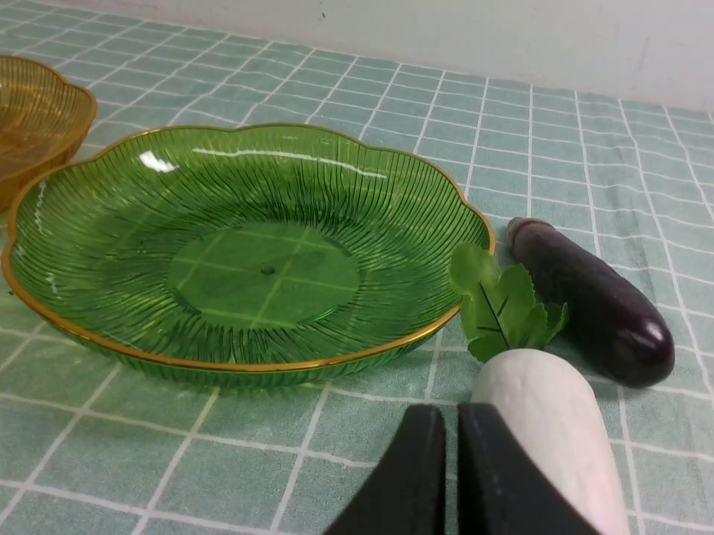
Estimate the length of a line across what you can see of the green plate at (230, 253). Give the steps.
Real size ≈ 23.4 cm
Edge pixels: (2, 263), (493, 248)
Size in the image = √((493 − 2)² + (263 − 248)²) = 491 px
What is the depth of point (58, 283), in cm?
33.6
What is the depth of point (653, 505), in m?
0.284
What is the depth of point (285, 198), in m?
0.445
